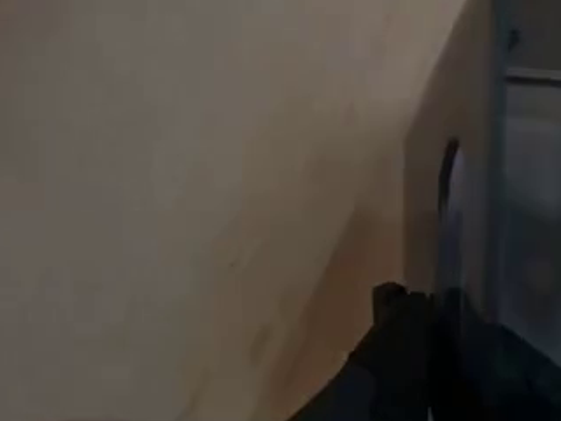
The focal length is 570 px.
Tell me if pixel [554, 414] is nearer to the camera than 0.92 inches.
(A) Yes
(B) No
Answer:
(B) No
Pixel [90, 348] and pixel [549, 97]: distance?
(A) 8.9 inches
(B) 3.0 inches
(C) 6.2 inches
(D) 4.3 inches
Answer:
(C) 6.2 inches
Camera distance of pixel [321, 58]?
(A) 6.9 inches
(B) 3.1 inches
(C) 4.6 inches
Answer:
(A) 6.9 inches
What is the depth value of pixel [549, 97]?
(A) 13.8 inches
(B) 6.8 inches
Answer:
(B) 6.8 inches
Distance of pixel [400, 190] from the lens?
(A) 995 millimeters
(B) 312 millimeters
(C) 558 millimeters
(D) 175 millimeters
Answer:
(D) 175 millimeters
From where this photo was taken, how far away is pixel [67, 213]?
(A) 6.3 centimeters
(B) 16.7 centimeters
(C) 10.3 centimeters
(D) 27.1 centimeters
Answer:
(B) 16.7 centimeters
